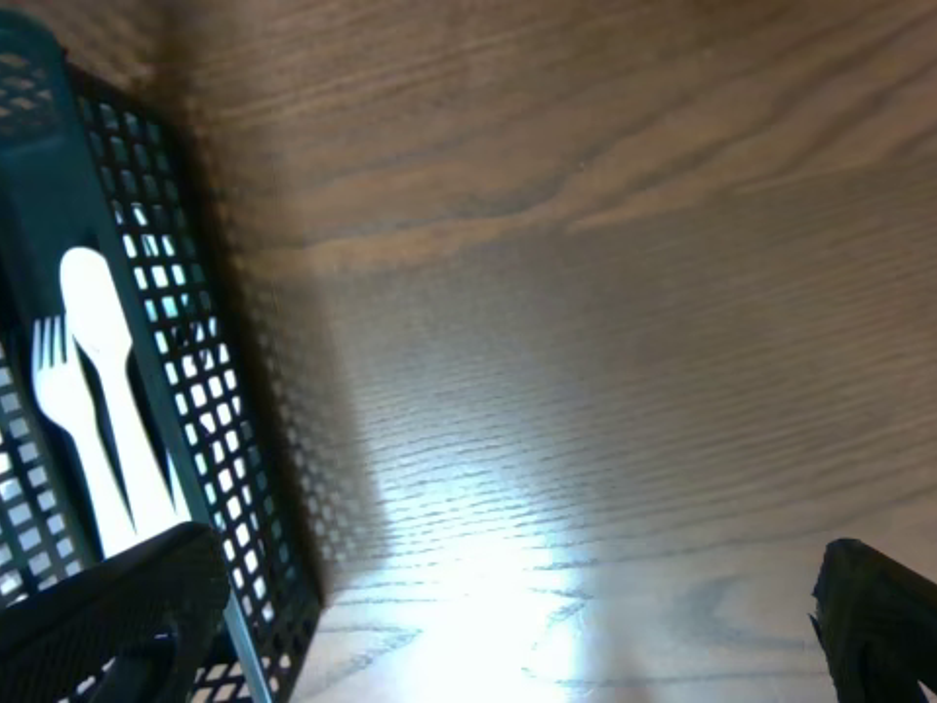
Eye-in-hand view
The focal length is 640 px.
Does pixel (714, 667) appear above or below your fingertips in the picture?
below
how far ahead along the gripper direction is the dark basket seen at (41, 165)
22.6 cm
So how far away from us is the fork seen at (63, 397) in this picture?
30.0 cm
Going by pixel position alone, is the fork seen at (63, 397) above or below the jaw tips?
above
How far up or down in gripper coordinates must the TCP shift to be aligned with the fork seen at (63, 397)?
down by 7.4 cm
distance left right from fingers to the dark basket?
left by 22.1 cm
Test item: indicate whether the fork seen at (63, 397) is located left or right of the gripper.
left
